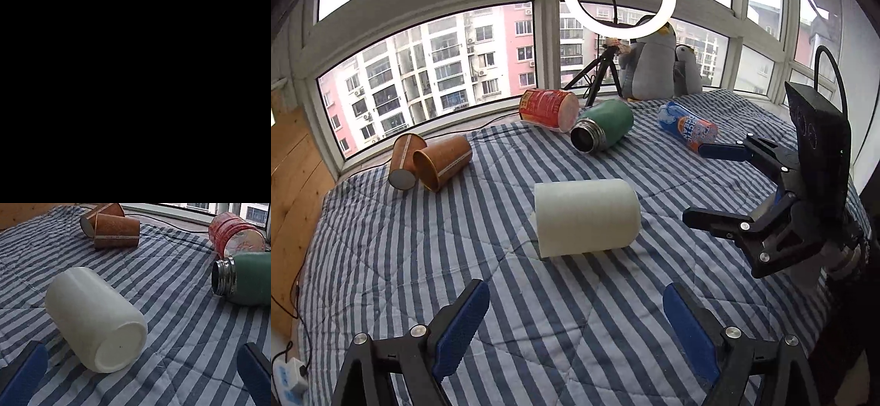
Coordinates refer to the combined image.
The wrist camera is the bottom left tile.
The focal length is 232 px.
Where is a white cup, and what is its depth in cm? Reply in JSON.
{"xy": [95, 319], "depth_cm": 18.7}
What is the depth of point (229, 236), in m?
0.35
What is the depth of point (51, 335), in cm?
25.1
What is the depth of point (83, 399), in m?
0.18
